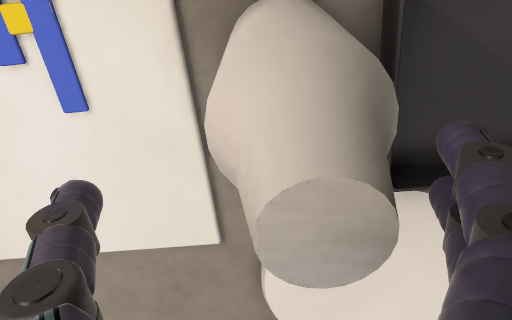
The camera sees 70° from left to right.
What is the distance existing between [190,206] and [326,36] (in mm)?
173

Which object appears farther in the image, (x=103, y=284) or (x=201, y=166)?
(x=103, y=284)

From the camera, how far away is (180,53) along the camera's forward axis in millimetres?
196

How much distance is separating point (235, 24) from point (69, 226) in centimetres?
14.3

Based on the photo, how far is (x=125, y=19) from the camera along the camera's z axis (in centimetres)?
18.8

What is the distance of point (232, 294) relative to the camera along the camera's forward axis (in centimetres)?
29.6

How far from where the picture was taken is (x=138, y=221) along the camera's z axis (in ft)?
0.83

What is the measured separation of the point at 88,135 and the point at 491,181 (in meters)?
0.21

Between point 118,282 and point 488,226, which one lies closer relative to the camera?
point 488,226

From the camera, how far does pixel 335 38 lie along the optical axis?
3.88 inches

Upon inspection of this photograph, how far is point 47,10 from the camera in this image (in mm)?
183

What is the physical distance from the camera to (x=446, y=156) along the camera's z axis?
3.23 inches

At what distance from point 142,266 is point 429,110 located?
22.9cm

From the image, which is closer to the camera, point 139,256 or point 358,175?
point 358,175

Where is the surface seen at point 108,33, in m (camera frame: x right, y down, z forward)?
(-0.077, -0.066, 0.191)

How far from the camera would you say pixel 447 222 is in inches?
3.24

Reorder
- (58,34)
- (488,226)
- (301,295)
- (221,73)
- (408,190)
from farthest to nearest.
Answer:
1. (301,295)
2. (408,190)
3. (58,34)
4. (221,73)
5. (488,226)

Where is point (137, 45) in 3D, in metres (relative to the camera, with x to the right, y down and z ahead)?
(-0.063, -0.061, 0.194)

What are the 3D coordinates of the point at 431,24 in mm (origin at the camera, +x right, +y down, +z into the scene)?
(91, -70, 190)

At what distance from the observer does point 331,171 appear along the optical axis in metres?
0.07

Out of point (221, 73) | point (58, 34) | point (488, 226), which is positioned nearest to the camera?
point (488, 226)

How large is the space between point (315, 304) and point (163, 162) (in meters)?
0.16

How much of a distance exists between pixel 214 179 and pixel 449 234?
0.18 meters
